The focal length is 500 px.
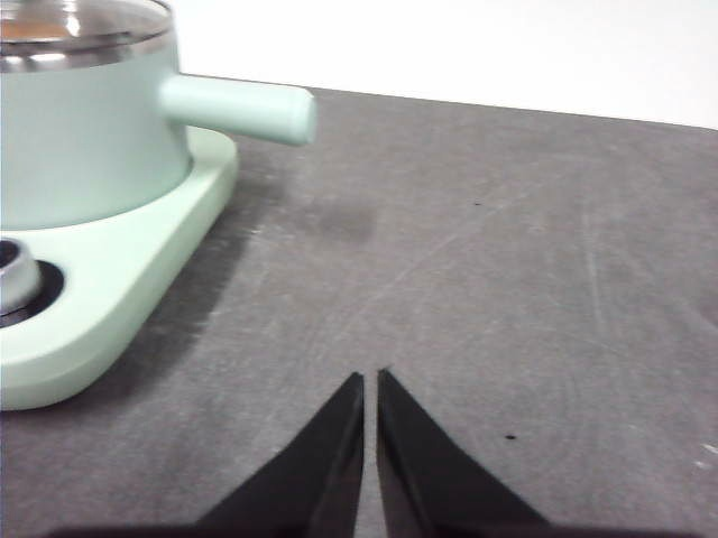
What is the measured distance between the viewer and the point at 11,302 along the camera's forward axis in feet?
0.695

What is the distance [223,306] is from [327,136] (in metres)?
0.297

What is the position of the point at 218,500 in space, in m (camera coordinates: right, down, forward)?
(-0.063, 0.098, 0.213)

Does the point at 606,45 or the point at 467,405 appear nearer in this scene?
the point at 467,405

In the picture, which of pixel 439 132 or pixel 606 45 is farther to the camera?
pixel 606 45

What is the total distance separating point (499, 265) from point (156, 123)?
0.246 m

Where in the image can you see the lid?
(79, 27)

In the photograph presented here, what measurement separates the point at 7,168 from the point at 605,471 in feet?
1.046

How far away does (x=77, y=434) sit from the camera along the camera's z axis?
0.762ft

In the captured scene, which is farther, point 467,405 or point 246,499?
point 467,405

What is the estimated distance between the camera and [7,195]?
0.252 metres

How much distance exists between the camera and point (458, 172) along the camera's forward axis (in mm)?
505

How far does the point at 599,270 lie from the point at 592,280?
0.056 feet

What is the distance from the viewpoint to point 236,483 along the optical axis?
22.0 centimetres

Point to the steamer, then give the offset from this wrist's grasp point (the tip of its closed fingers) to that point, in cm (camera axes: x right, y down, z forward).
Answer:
(84,135), offset (-14.1, -9.5, 12.7)

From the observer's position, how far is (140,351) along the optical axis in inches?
10.88

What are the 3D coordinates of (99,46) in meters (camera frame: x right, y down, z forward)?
(-0.127, -0.104, 0.239)

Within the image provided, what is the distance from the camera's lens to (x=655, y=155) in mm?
581

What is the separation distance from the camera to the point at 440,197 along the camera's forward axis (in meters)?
0.455
